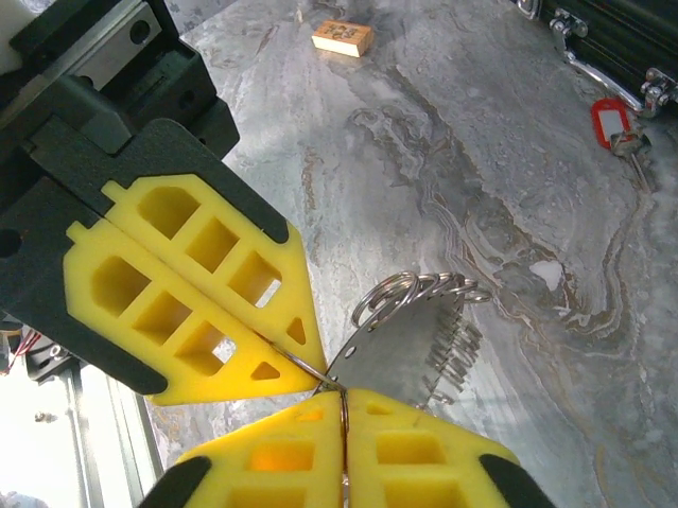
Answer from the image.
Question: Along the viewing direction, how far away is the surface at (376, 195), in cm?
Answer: Close to 34.0 centimetres.

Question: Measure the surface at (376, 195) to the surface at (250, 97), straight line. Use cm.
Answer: I'd say 20.4 centimetres.

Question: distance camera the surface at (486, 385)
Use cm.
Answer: 25.2 centimetres.

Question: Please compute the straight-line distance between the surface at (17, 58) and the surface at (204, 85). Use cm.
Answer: 4.7 centimetres or so.

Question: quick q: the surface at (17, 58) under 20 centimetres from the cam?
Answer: Yes.

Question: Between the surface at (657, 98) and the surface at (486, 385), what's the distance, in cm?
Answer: Around 22.3 centimetres, point to point.

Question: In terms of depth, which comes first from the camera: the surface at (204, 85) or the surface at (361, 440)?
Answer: That would be the surface at (361, 440).

